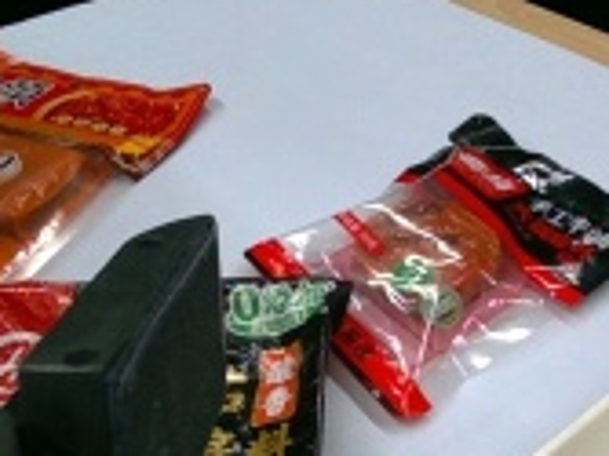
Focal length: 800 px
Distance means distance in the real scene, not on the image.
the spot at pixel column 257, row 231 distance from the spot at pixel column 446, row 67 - 190mm.
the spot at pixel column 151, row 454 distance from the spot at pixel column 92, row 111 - 419mm.
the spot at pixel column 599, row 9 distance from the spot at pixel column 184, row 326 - 1728mm.
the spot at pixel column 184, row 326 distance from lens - 79mm.
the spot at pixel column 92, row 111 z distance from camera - 468mm.
